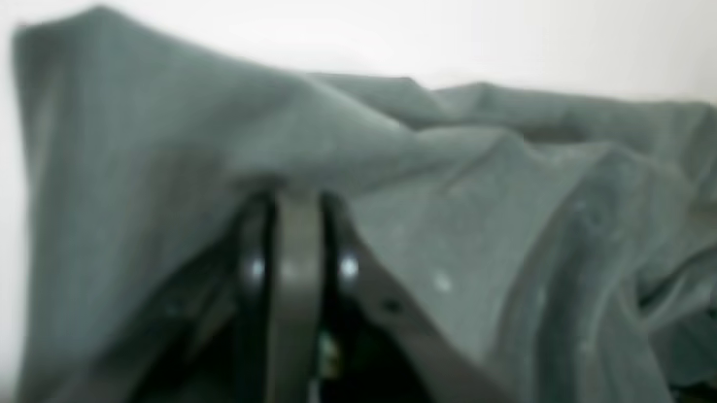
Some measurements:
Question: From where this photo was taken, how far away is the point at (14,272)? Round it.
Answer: about 9 cm

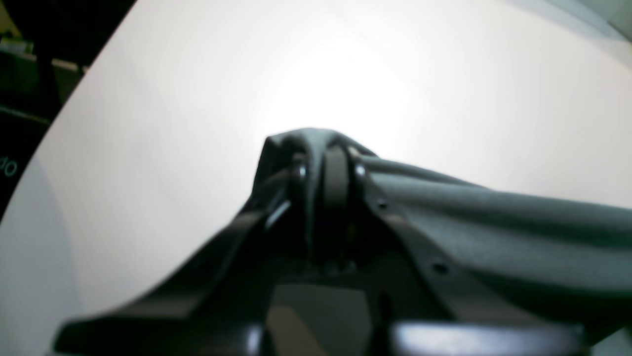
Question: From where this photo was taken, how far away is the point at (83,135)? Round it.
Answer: about 29 cm

